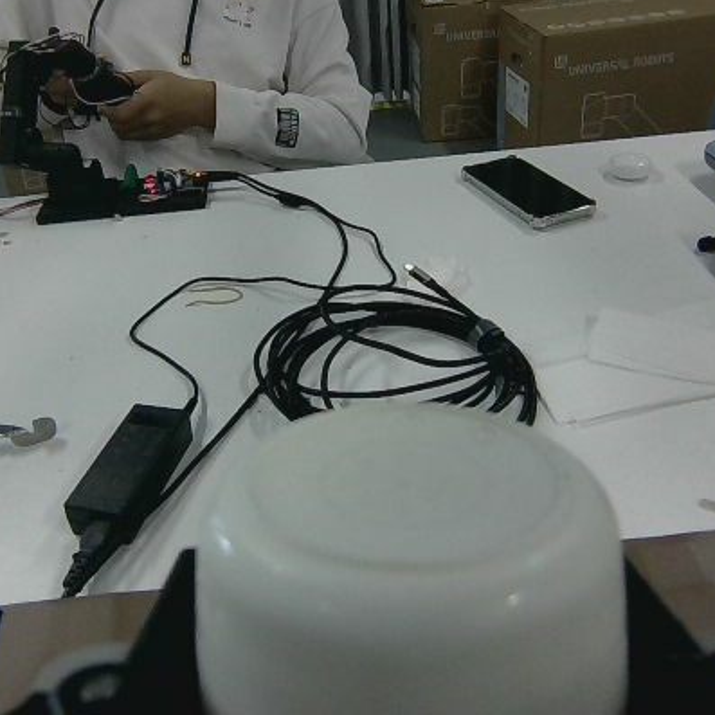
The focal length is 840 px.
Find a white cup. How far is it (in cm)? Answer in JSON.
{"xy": [413, 561], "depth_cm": 10.6}
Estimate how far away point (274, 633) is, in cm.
10.5
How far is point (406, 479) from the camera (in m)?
0.122
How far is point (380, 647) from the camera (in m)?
0.100
